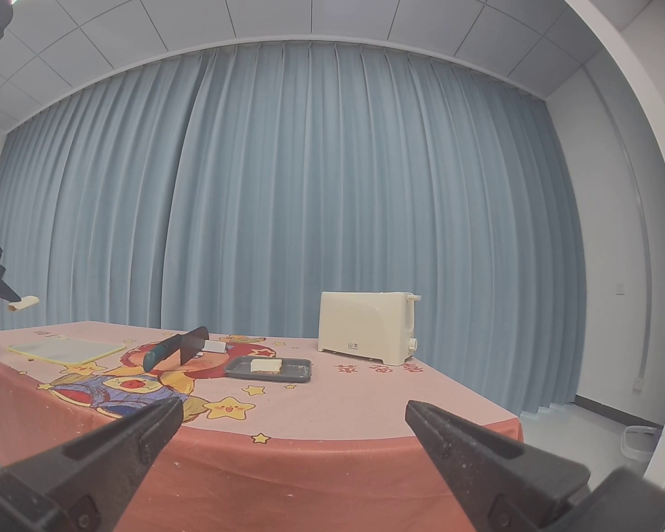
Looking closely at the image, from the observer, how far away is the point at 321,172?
1375mm

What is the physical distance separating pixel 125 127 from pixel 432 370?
2.345 meters

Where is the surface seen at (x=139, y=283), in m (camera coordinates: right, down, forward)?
(-1.160, 0.085, 1.157)

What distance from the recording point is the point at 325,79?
148.4 centimetres

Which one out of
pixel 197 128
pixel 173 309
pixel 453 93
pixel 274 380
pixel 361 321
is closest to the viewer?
pixel 274 380

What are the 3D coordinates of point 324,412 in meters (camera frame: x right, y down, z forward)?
(-0.006, 0.186, 0.272)

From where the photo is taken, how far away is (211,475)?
0.165 metres

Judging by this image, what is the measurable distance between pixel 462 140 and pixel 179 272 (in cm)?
204.8

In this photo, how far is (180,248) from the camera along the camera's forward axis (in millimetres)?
1217

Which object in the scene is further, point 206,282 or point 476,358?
point 476,358

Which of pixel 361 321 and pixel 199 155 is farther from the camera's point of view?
pixel 199 155

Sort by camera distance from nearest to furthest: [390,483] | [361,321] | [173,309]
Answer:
[390,483] → [361,321] → [173,309]

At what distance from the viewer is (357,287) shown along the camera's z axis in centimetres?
133.4

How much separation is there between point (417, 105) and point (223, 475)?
205.5 centimetres

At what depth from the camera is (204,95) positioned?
4.368 feet

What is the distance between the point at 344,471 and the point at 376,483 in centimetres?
3.8

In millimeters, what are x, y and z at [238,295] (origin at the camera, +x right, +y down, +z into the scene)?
(-509, 158, 1227)

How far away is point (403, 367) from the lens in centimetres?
47.9

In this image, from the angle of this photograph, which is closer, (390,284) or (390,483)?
(390,483)

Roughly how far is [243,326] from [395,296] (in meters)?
0.981

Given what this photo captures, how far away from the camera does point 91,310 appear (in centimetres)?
110.1

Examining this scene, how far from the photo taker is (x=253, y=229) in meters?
1.286

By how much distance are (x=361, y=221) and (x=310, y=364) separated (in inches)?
41.51
